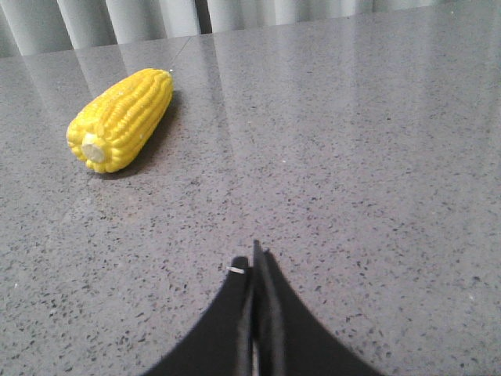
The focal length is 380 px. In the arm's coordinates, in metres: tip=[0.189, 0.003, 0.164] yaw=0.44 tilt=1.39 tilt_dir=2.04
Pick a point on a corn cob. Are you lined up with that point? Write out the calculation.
Corn cob: pixel (120, 119)
Where the gripper would land, going straight down: below the image
Error right in the image ≈ -0.100 m
Error up in the image ≈ 0.184 m
Image right, in the arm's axes = (cos(yaw), sin(yaw)) = (cos(0.44), sin(0.44)) = (0.905, 0.426)
Image up, in the arm's axes = (-sin(yaw), cos(yaw)) = (-0.426, 0.905)
Move = error right × image right + error up × image up = -0.100 × (0.905, 0.426) + 0.184 × (-0.426, 0.905) = (-0.169, 0.124) m
Goal = tip + move = (0.189, 0.003) + (-0.169, 0.124) = (0.020, 0.127) m
Distance to move = √((-0.169)² + 0.124²) = 0.210 m
Lined up (within 0.02 m)? 0.210 ≥ 0.02, so no
